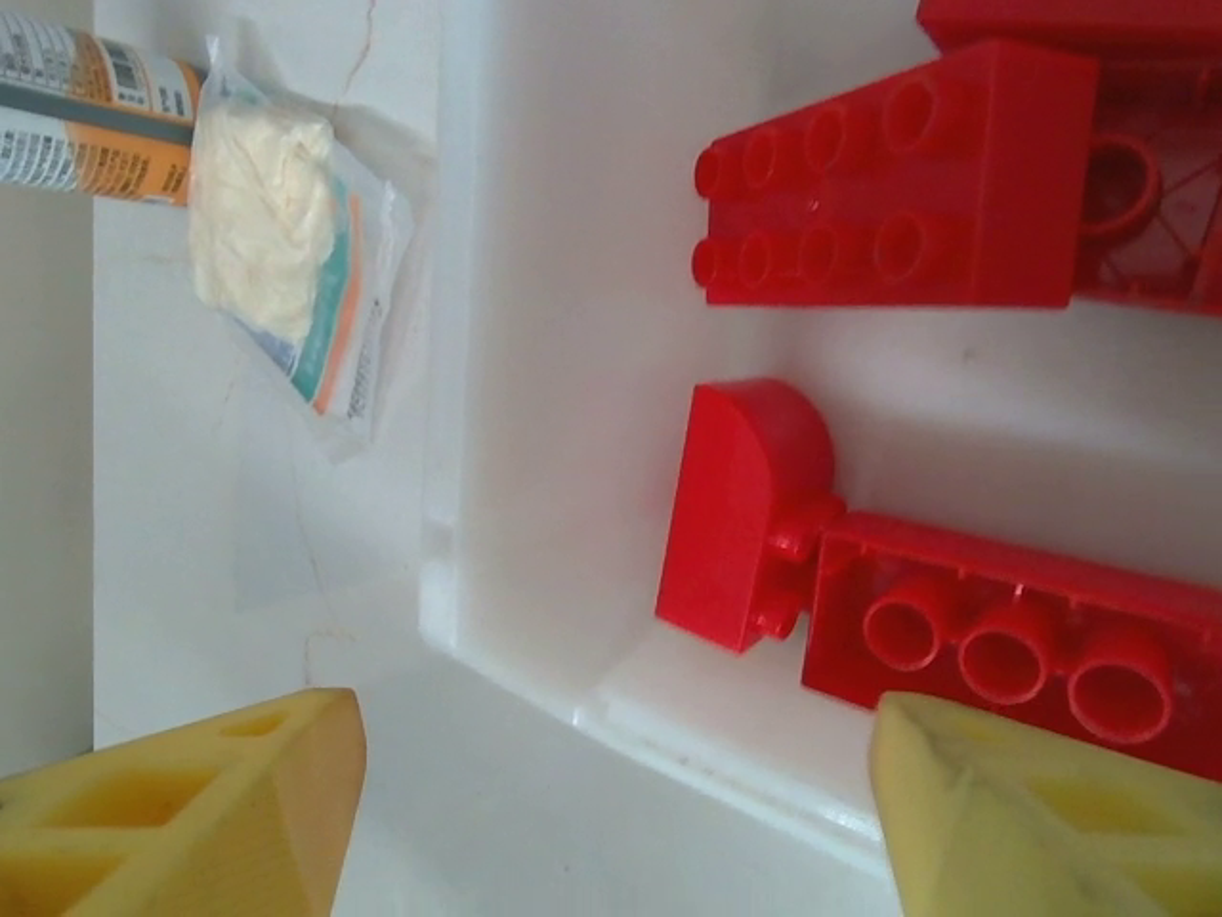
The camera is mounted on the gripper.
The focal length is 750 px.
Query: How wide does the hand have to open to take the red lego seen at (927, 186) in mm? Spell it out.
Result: thirty millimetres
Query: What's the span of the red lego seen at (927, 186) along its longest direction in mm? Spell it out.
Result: sixty-one millimetres
